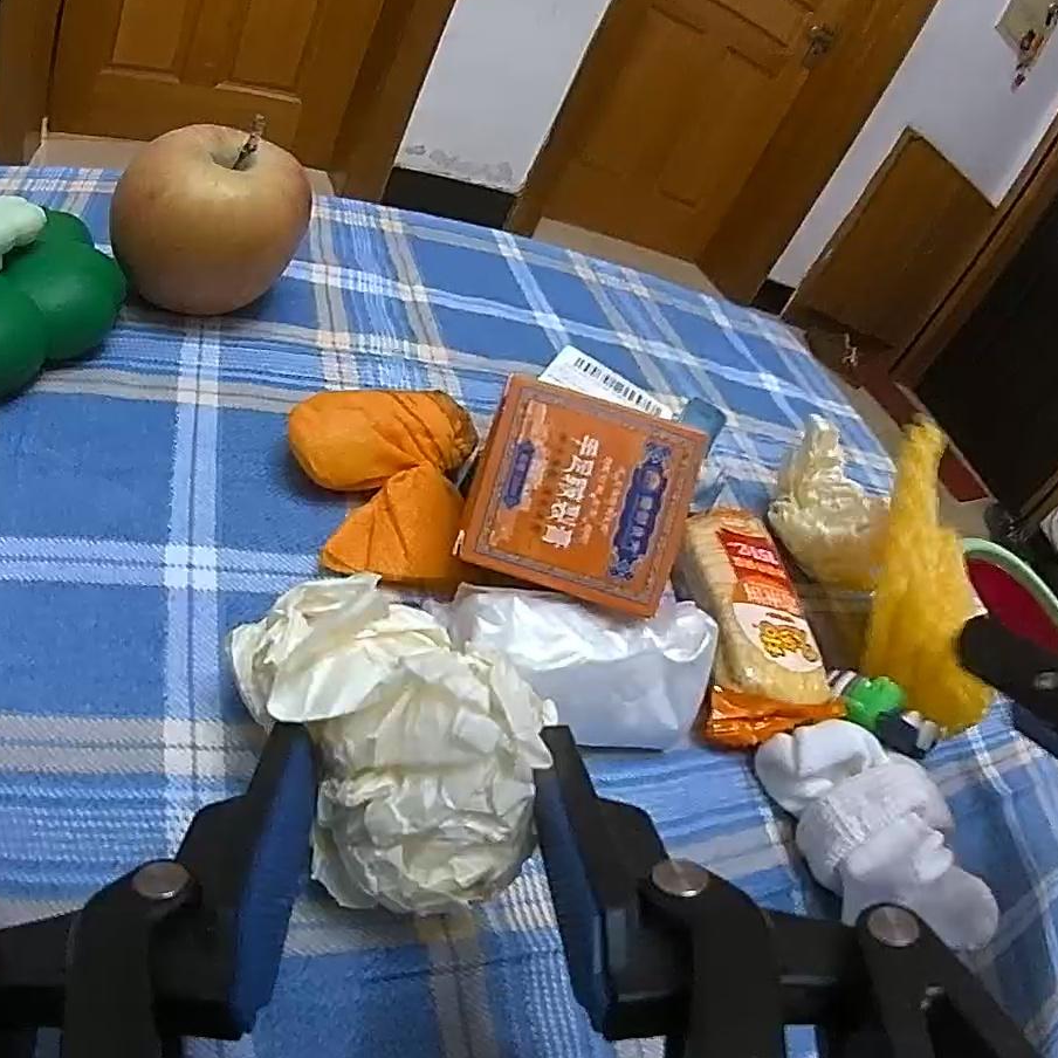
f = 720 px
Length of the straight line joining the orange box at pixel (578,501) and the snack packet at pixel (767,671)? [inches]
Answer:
approx. 3.1 inches
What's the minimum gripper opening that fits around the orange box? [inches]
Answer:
approx. 1.9 inches
